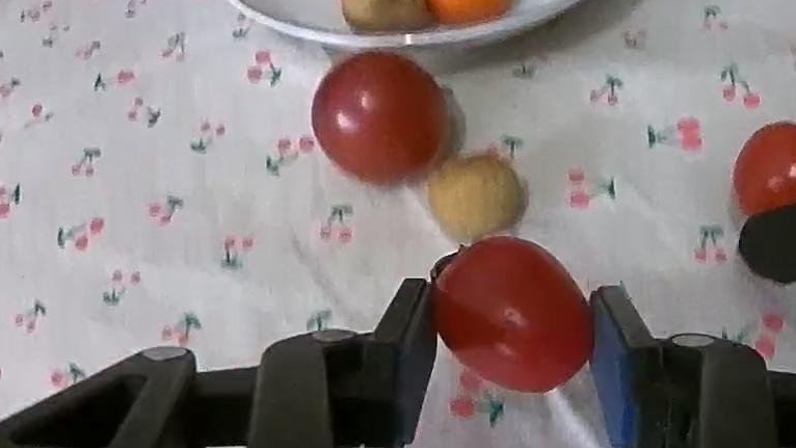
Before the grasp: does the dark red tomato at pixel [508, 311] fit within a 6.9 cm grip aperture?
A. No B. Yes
B.
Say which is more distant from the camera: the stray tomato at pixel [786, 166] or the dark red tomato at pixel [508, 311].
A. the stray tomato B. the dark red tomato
A.
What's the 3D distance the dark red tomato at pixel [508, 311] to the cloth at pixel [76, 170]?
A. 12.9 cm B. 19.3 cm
B.
